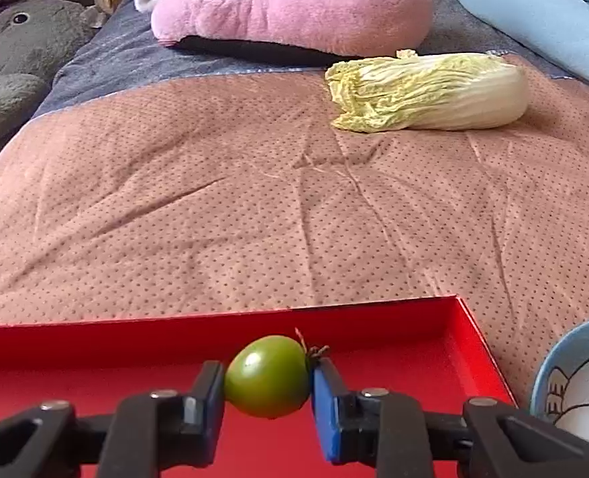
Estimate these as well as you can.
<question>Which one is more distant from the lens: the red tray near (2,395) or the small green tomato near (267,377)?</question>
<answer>The red tray is further away.</answer>
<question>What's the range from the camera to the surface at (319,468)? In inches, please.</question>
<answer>Roughly 8.6 in from the viewpoint.</answer>
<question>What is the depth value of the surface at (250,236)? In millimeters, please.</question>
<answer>Estimated at 349 mm.</answer>
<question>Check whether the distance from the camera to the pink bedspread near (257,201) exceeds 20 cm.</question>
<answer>Yes.</answer>
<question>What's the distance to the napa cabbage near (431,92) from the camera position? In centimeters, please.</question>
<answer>Somewhere near 45.6 cm.</answer>
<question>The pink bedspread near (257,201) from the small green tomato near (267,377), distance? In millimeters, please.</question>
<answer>My estimate is 242 mm.</answer>
